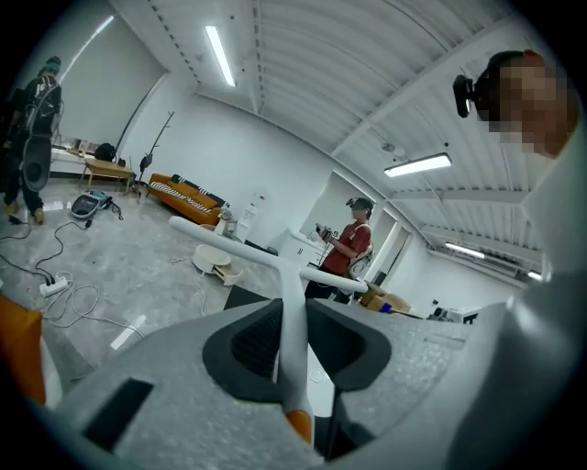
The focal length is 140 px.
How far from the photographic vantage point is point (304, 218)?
3.25 metres

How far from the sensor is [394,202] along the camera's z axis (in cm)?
336.3

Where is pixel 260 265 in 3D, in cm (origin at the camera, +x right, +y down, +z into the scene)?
(-60.7, 63.7, 244.9)

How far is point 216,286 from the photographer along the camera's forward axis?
1.37 meters

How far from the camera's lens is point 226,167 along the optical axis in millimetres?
2798

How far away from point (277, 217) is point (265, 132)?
2.01 m

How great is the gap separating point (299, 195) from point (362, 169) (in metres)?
1.71

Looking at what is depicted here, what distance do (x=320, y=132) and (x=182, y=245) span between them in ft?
10.78

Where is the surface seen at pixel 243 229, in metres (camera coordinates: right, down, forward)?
(-1.017, -0.040, 2.738)

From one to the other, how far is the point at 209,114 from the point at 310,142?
2598 millimetres

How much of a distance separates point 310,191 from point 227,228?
1.98m

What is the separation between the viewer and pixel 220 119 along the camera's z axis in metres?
2.55

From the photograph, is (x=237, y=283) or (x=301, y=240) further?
(x=301, y=240)

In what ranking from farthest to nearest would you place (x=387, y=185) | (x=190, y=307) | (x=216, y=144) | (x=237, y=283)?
(x=387, y=185)
(x=216, y=144)
(x=237, y=283)
(x=190, y=307)

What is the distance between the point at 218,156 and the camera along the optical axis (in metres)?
2.73

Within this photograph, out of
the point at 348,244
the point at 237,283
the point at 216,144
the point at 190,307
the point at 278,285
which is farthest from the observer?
the point at 216,144

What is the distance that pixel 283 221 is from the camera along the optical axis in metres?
3.17

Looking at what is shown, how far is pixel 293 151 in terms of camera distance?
2955mm

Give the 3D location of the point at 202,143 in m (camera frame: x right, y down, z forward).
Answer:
(-2.142, -2.060, 2.594)

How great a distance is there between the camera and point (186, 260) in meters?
1.47

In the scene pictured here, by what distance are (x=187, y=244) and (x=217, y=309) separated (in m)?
1.19

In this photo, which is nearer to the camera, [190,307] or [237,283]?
[190,307]
